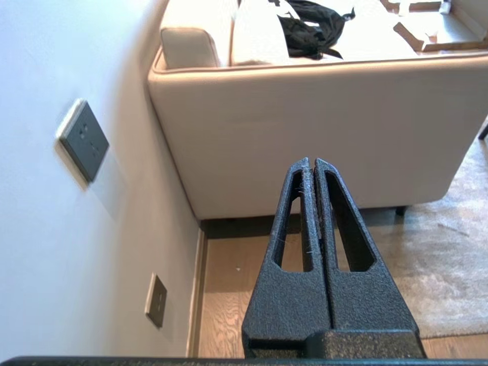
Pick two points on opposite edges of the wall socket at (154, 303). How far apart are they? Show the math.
Physical size ≈ 8.8 cm
Edge pixels: (152, 322), (159, 279)
Size in the image = √((159 - 152)² + (322 - 279)²) = 44 px
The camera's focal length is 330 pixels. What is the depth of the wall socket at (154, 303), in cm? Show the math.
Distance = focal length × physical size / size in the image = 330 × 8.8 / 44 = 66.0 cm
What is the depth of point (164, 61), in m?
0.749
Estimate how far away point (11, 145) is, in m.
0.328
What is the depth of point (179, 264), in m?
0.904
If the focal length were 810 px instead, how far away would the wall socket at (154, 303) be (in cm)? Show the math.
Distance = focal length × physical size / size in the image = 810 × 8.8 / 44 = 162.0 cm
